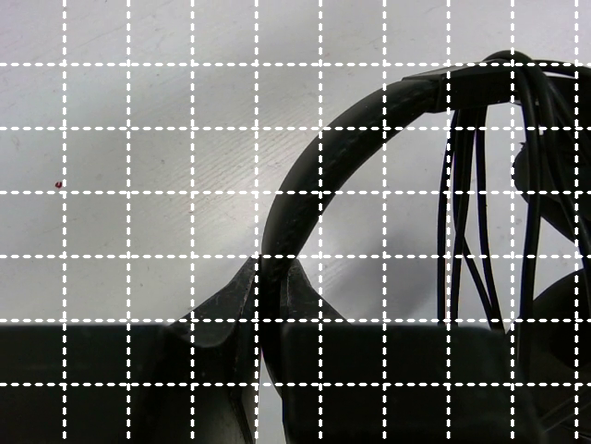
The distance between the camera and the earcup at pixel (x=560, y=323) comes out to 153 mm.
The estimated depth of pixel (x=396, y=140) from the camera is 276 mm.
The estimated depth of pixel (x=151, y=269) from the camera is 239 mm.
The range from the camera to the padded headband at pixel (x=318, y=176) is 106 mm.
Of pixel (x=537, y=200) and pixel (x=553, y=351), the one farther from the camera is pixel (x=553, y=351).
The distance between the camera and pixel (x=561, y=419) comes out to 140 mm.
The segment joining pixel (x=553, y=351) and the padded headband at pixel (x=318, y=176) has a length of 131 mm.
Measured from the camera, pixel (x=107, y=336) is 33 mm away.
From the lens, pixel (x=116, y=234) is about 236 mm away.
